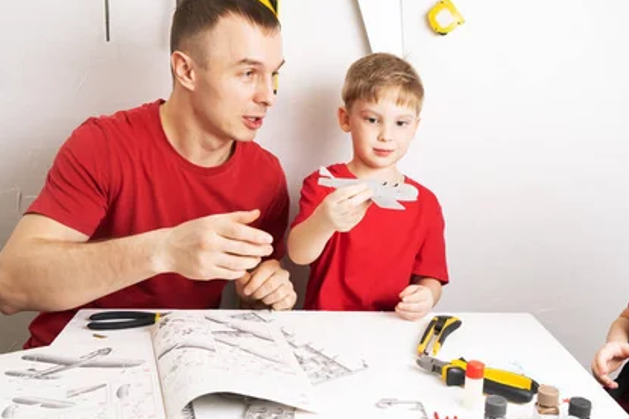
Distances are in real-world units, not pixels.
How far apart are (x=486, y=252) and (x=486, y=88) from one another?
1.61 feet

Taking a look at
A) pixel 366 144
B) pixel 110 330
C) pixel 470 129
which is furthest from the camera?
pixel 470 129

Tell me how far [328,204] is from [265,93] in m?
0.38

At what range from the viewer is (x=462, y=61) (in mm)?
1874

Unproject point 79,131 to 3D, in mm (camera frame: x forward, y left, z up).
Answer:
(1573, 530, 178)

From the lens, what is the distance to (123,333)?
1.27 m

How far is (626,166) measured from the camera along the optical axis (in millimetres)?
1968

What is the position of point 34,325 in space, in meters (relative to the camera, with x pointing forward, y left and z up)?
(1.59, 0.63, -0.26)

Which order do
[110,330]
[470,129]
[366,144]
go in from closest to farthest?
[110,330], [366,144], [470,129]

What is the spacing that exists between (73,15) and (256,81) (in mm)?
584

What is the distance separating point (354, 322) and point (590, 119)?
3.46 ft

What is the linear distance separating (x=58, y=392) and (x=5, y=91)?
3.61 feet

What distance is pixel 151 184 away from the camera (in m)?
1.61

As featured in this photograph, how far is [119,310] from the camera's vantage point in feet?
4.61

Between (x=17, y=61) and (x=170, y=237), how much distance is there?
0.90 meters

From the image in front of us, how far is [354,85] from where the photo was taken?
162 centimetres

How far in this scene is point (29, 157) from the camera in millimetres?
1887

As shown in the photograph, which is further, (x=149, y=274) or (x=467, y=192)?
(x=467, y=192)

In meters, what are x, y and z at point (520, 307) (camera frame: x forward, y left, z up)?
(2.05, -0.64, -0.30)

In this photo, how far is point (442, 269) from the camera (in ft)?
5.58

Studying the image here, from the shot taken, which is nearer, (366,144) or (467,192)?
(366,144)

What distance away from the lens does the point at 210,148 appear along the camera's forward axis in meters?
1.65

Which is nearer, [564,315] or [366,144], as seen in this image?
[366,144]
